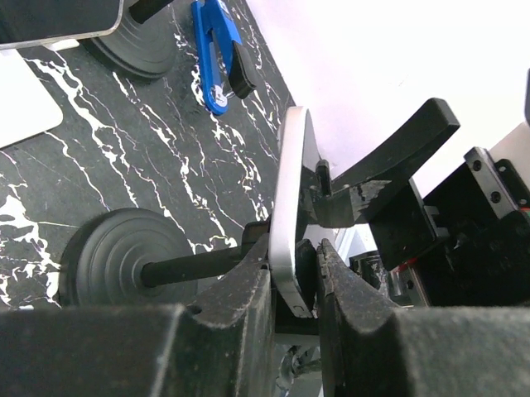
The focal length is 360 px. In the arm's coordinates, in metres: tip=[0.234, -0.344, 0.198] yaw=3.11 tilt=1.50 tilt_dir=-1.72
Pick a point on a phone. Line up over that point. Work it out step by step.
Phone: at (0, 24)
Spot straight below the gripper: (52, 305)
Gap right in the image ≈ -0.104 m
Gap up in the image ≈ 0.109 m
Image right, in the arm's axes = (cos(yaw), sin(yaw)) = (cos(3.11), sin(3.11)) = (-1.000, 0.032)
Image up, in the arm's axes = (-sin(yaw), cos(yaw)) = (-0.032, -1.000)
Move = gap right × image right + gap up × image up = -0.104 × (-1.000, 0.032) + 0.109 × (-0.032, -1.000) = (0.101, -0.112) m
Goal = tip + move = (0.234, -0.344) + (0.101, -0.112) = (0.335, -0.456) m
Length of the move = √(0.101² + (-0.112)²) = 0.151 m
Lined up before the move (within 0.02 m)? 0.151 ≥ 0.02, so no
